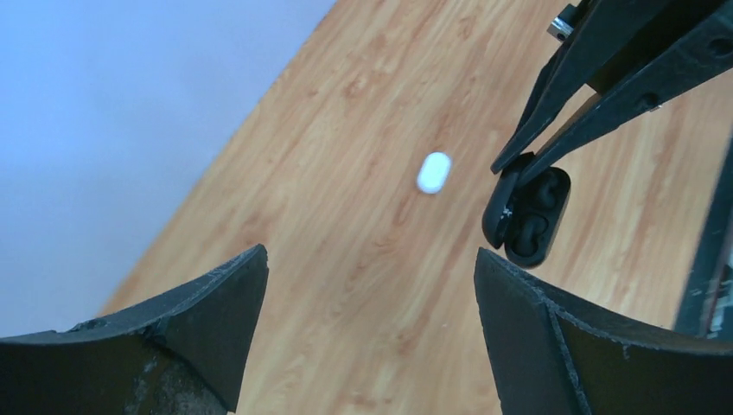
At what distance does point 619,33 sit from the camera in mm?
158

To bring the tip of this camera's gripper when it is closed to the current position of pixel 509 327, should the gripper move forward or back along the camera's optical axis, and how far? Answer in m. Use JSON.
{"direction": "back", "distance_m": 0.039}

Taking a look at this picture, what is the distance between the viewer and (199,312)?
0.089m

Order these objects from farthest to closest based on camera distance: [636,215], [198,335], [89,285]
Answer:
[89,285] > [636,215] > [198,335]

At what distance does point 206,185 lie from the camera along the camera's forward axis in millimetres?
633

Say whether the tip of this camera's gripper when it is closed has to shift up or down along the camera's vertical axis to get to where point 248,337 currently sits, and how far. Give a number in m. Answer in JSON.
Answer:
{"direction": "down", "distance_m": 0.026}

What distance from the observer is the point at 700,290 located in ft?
1.493

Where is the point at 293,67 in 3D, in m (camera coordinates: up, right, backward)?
(0.274, -0.152, -0.708)

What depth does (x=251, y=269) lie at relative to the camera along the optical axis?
0.128 meters

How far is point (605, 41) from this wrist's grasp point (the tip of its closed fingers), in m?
0.139

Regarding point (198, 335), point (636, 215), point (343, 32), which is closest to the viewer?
point (198, 335)

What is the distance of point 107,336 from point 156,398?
18 mm

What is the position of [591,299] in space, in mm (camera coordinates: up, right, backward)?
(-112, 276, -469)

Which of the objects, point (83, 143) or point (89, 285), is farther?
point (89, 285)

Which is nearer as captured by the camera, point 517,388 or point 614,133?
point 517,388

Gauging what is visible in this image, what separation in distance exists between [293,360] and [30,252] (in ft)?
1.151

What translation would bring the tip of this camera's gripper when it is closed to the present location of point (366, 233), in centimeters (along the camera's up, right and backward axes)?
(-1.6, -0.9, -40.4)

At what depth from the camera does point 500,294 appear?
0.387ft

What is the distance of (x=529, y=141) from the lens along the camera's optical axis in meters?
0.208

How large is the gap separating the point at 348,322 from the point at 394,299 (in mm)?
70

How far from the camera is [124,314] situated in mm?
79

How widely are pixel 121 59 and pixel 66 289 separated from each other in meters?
0.323

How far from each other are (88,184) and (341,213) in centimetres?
33.7

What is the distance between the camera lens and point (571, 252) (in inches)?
19.49

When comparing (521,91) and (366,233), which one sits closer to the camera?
(366,233)

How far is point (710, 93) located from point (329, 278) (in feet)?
2.061

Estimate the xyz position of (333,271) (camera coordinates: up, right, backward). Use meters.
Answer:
(-0.086, -0.058, -0.539)
